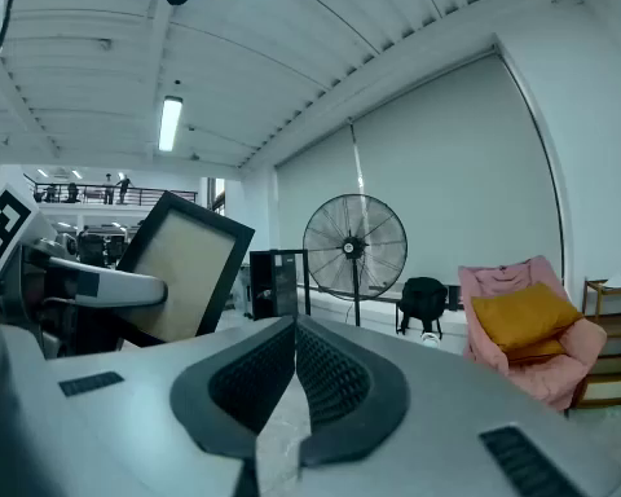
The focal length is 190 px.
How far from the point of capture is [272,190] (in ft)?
11.260

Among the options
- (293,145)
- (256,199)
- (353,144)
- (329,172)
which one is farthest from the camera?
(256,199)

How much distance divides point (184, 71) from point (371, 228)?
2.415 metres

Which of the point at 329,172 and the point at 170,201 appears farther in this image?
the point at 329,172

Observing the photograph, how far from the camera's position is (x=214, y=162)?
3.535m

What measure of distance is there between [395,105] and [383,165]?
664 mm

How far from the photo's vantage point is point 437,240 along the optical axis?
1.584m

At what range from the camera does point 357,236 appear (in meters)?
1.472

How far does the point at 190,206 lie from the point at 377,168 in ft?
6.982

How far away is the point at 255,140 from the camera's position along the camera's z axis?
2977 millimetres

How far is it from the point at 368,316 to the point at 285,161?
2785 mm

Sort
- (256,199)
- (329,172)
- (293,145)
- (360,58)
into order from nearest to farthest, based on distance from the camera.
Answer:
(360,58) < (329,172) < (293,145) < (256,199)

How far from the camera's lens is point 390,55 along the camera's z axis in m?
1.293

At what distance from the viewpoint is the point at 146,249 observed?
0.153 meters

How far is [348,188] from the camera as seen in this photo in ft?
7.440

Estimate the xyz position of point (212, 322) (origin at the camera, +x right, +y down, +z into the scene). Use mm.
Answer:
(-88, 70, 164)

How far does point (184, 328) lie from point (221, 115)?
2976 millimetres

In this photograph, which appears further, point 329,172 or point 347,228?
point 329,172

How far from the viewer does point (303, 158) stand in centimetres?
285.0

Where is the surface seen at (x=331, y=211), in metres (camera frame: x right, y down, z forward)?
(0.158, -0.268, 1.407)

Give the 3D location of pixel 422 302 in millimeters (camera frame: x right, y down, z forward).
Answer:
(922, 459, 1511)

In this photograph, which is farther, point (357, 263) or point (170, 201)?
point (357, 263)

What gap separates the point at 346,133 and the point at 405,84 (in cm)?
91.4
